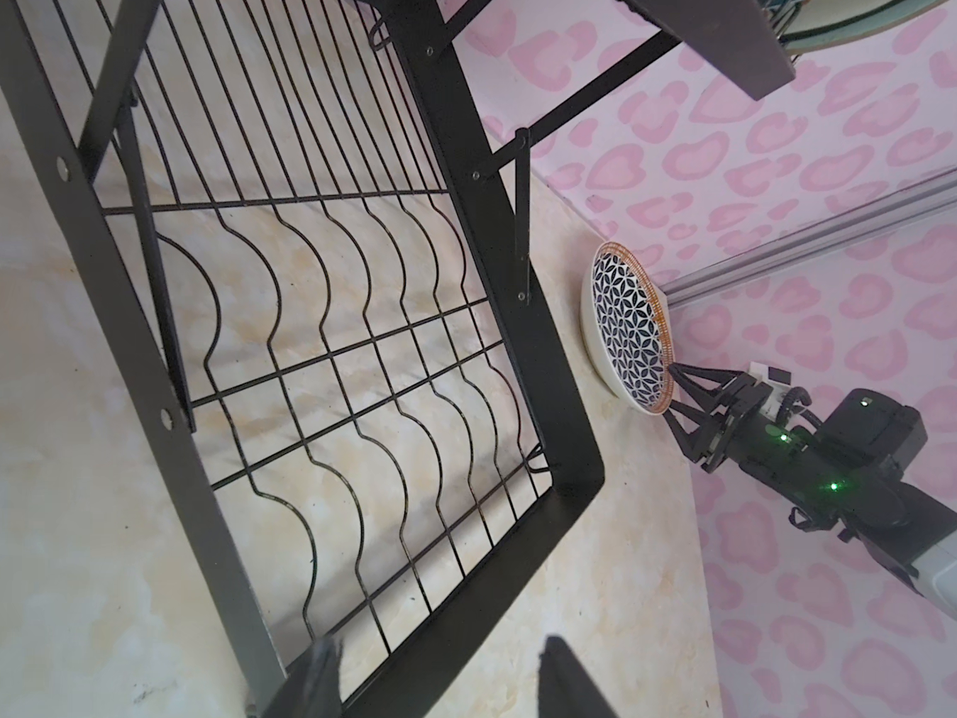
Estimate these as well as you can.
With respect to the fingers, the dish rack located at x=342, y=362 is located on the left.
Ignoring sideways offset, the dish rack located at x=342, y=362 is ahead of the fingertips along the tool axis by 20.8 cm.
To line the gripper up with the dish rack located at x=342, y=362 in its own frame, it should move 5.9 cm left and 2.9 cm down.
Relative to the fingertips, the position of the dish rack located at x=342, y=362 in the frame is higher.
